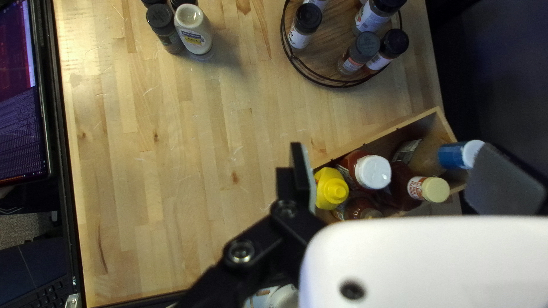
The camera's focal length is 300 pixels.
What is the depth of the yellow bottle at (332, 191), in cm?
48.6
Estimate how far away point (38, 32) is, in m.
0.566
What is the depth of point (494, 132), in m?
0.715
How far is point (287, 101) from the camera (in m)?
0.613
